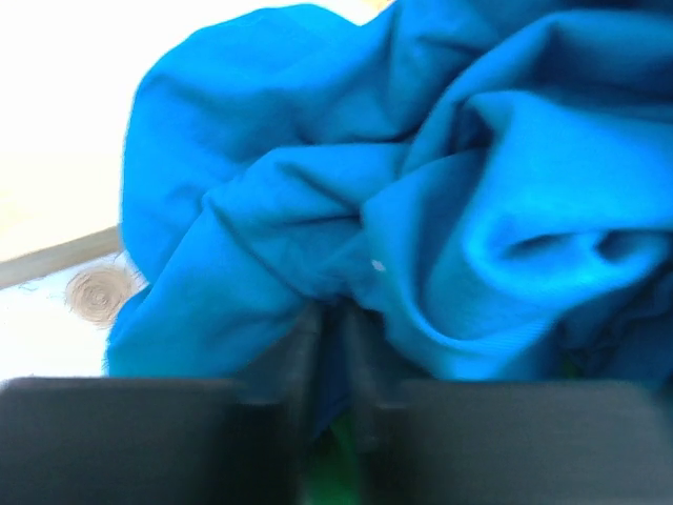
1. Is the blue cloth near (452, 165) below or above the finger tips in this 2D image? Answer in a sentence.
The blue cloth near (452, 165) appears above the finger tips in the 2D image.
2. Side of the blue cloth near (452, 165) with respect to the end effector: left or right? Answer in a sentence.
The blue cloth near (452, 165) is positioned to the gripper's right.
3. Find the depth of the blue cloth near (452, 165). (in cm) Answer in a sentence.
The camera depth at the blue cloth near (452, 165) is 10.0 centimetres.
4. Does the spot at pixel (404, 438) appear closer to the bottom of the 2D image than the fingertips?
Yes.
